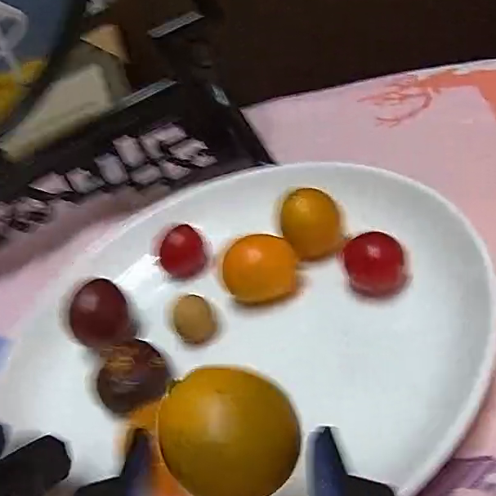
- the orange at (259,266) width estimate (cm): 3.8
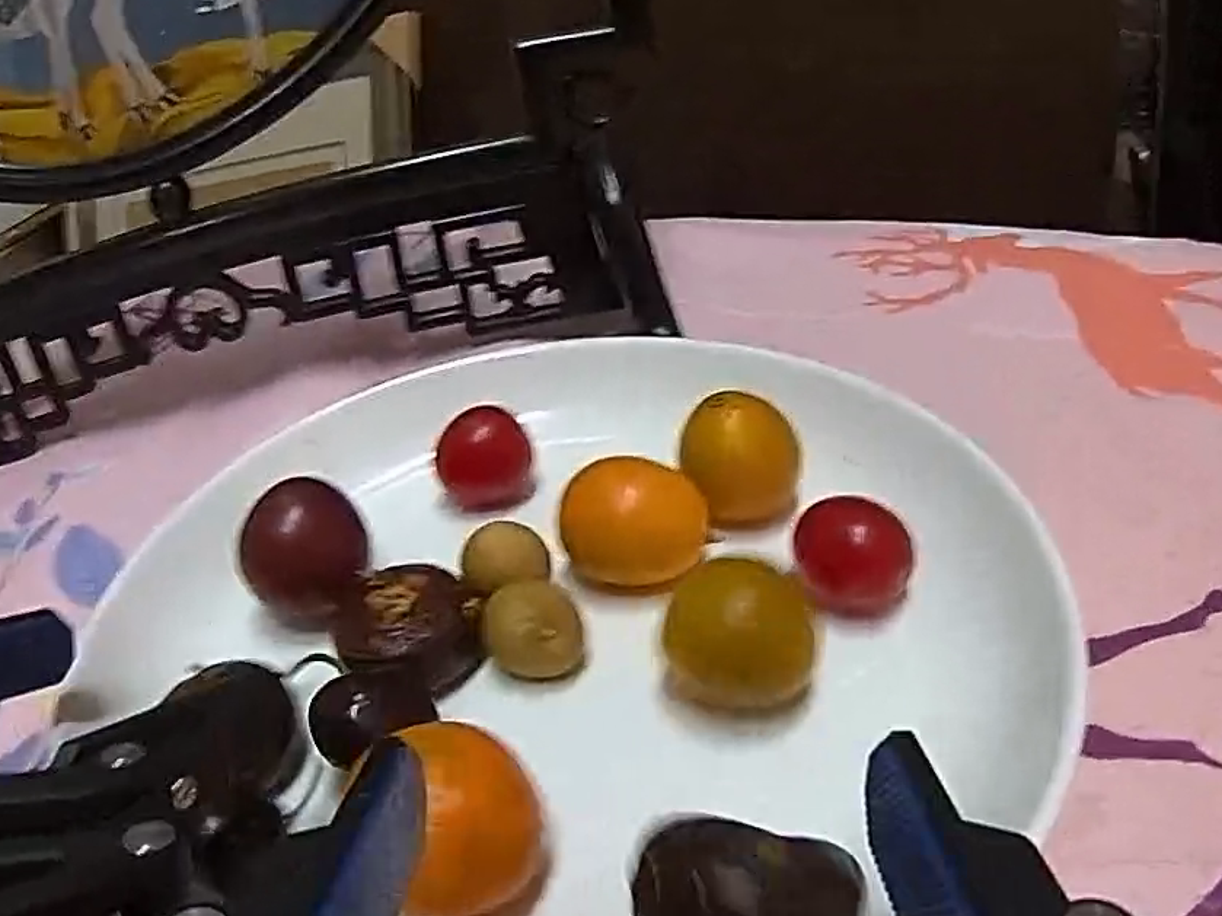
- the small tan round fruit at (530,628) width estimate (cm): 2.5
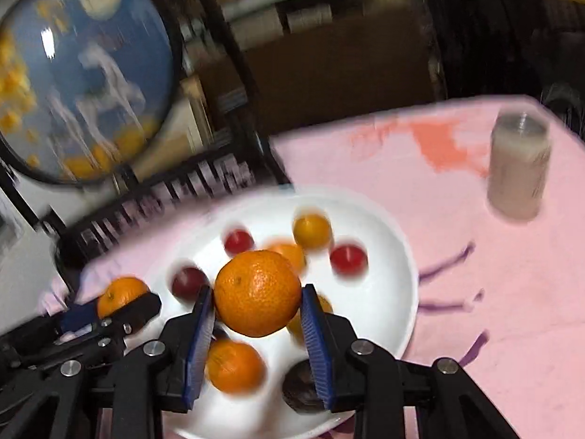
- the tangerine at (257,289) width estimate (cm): 3.6
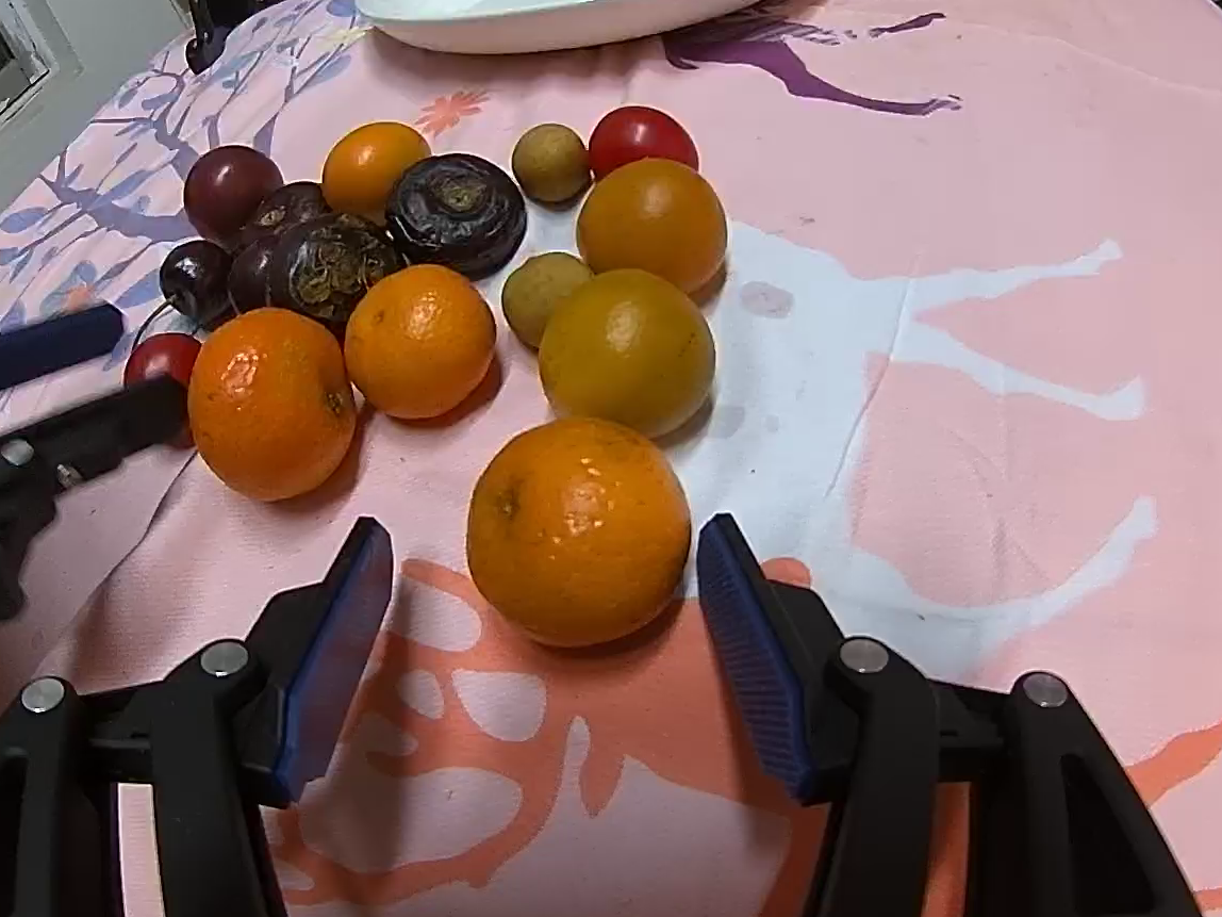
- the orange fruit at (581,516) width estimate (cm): 3.8
